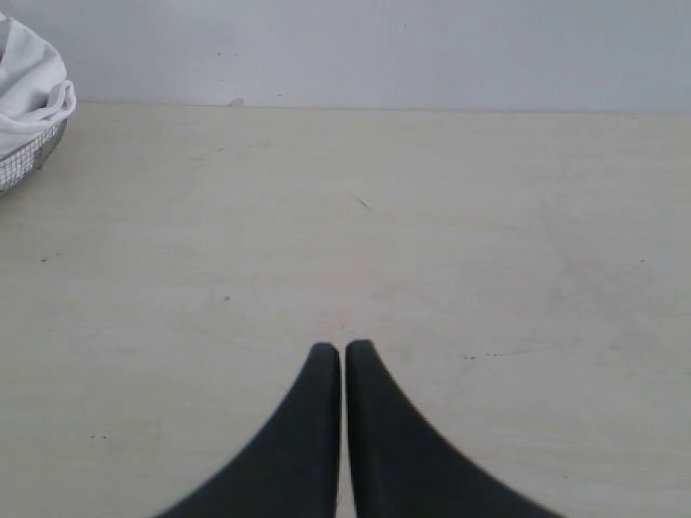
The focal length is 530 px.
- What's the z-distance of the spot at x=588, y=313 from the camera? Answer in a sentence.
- The depth of the spot at x=588, y=313 is 0.375 meters.
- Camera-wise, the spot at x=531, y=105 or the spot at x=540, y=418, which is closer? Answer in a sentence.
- Depth-wise, of the spot at x=531, y=105 and the spot at x=540, y=418, the nearer is the spot at x=540, y=418.
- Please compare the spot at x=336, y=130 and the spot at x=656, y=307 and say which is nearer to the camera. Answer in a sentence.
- In the depth comparison of the spot at x=336, y=130 and the spot at x=656, y=307, the closer one is the spot at x=656, y=307.
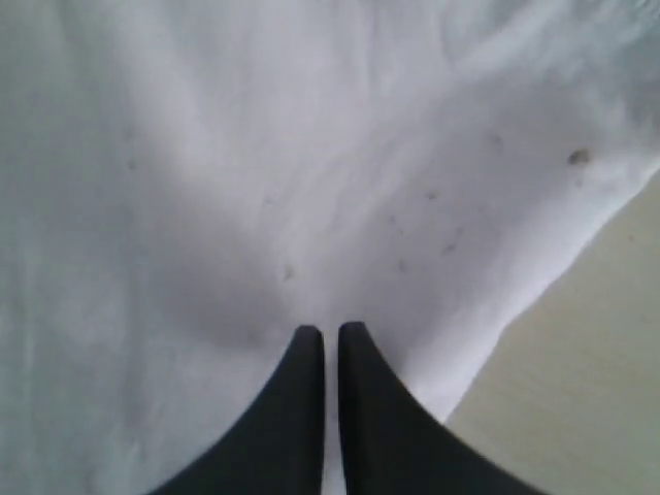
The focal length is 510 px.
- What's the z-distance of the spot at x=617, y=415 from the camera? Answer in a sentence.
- The depth of the spot at x=617, y=415 is 0.155 meters.
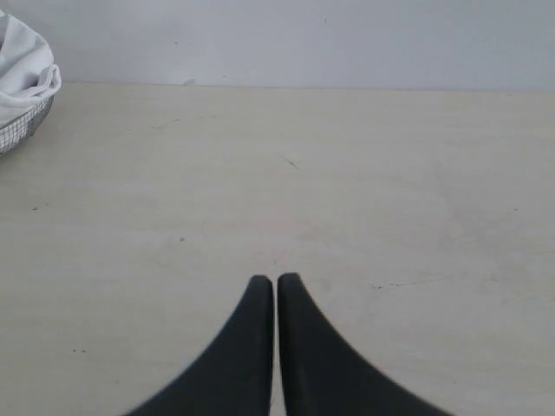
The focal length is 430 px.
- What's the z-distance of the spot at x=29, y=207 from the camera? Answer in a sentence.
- The depth of the spot at x=29, y=207 is 0.439 meters.
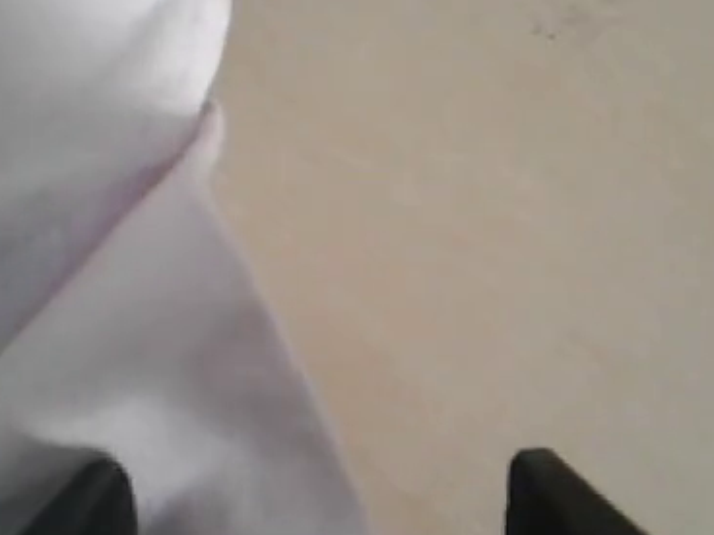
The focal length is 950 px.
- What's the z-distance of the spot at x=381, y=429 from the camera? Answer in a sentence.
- The depth of the spot at x=381, y=429 is 0.148 meters.
